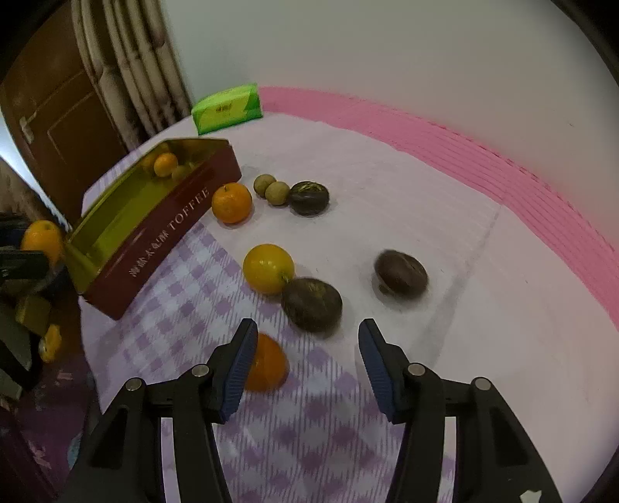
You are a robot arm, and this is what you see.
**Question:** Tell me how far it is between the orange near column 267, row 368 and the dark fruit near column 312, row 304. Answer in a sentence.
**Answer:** The 3D distance between the orange near column 267, row 368 and the dark fruit near column 312, row 304 comes to 0.046 m.

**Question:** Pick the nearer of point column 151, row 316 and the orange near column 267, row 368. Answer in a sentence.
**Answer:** Comparing how far point column 151, row 316 and the orange near column 267, row 368 are from the camera, the nearer is the orange near column 267, row 368.

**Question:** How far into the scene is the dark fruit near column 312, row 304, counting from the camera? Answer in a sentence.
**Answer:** The distance from the camera to the dark fruit near column 312, row 304 is 0.142 m.

